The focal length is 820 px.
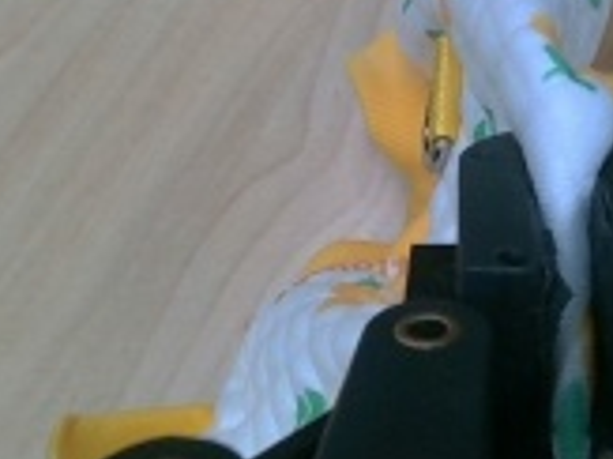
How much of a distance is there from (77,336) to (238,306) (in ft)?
0.16

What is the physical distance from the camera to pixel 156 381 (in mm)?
254

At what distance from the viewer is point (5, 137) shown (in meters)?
0.28

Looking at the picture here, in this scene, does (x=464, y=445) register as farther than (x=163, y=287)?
No

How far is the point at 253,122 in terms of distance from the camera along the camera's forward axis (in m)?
0.26

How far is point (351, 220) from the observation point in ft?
0.82

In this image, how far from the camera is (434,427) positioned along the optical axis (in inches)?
2.44

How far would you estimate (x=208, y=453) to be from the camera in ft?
0.22

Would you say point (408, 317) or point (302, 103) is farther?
point (302, 103)

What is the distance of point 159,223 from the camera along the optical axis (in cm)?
26.3

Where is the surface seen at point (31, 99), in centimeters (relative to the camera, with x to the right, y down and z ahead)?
(-8.6, -4.2, 28.1)

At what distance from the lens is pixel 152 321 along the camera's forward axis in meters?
0.26

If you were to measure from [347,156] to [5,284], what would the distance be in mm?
110

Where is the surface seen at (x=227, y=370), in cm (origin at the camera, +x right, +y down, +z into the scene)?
(-2.1, 4.0, 25.0)

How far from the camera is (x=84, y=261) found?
266mm

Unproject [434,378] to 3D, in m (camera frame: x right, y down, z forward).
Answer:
(0.011, 0.012, 0.067)

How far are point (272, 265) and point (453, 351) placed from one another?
18.4 centimetres

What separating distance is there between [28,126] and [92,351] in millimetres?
76

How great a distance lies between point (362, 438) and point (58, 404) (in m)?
0.21

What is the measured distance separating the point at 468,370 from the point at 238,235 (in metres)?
0.19
